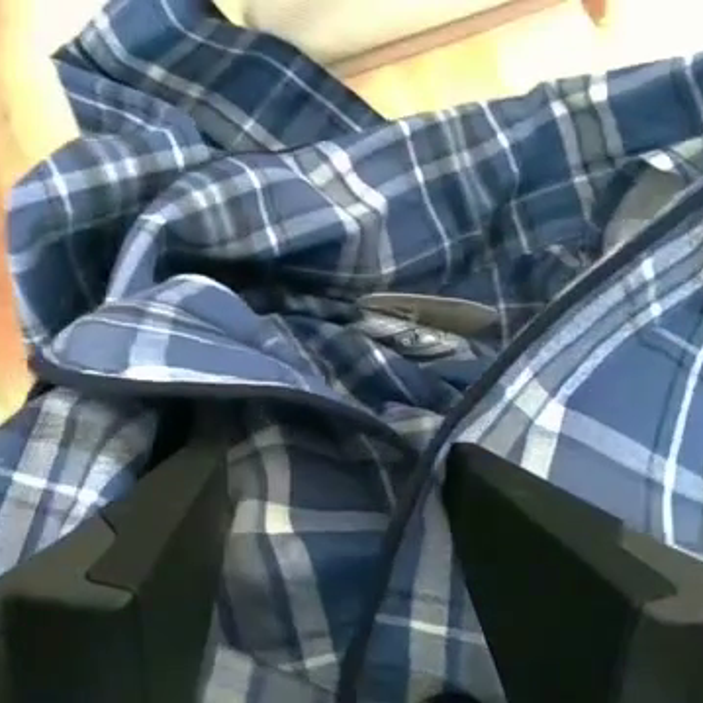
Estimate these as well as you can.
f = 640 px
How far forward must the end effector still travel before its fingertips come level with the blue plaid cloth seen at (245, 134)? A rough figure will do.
Looks like 18 cm.
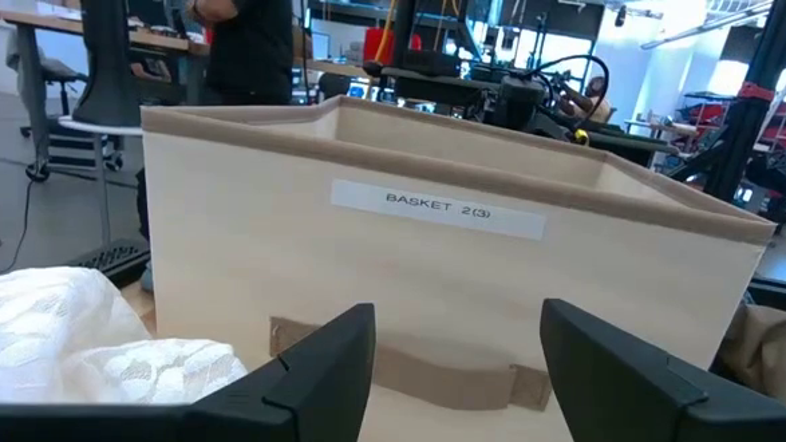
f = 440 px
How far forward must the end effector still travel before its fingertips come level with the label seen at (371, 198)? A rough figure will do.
Looks like 10 cm.
